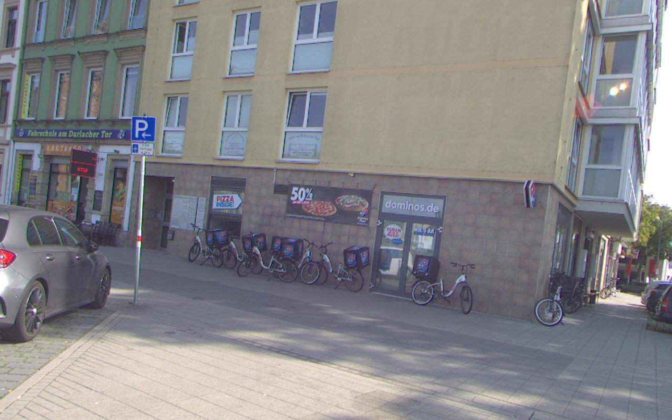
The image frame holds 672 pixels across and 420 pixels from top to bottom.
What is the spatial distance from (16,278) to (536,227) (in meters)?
10.7

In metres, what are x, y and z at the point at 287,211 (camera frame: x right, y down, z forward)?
(-1.52, 0.07, 16.30)

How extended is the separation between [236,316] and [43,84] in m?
20.6

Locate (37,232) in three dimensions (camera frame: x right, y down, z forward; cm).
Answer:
(-344, 26, 607)

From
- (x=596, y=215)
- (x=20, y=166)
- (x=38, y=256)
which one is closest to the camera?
(x=38, y=256)

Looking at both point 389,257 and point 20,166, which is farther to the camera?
point 20,166

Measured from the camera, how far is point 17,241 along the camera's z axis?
564 cm

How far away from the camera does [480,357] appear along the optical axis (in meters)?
7.68

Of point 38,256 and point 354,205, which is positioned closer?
point 38,256

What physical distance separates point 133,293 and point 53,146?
15997 millimetres

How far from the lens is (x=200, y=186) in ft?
60.6

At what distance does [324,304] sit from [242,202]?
23.0 ft

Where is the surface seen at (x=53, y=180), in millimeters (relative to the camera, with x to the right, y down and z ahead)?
(-12972, -1296, 24369)

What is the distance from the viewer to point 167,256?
18.5 meters

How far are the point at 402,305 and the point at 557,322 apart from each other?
3.69 m

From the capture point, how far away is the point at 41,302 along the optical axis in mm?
5809

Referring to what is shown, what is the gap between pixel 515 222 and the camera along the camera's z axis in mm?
12591

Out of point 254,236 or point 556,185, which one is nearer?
point 556,185

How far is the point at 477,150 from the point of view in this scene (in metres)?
13.2

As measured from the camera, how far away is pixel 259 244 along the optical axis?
15.1m

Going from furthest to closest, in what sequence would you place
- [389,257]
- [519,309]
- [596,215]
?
1. [596,215]
2. [389,257]
3. [519,309]

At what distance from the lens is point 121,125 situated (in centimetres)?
2124

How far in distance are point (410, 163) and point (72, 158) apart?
13985 millimetres
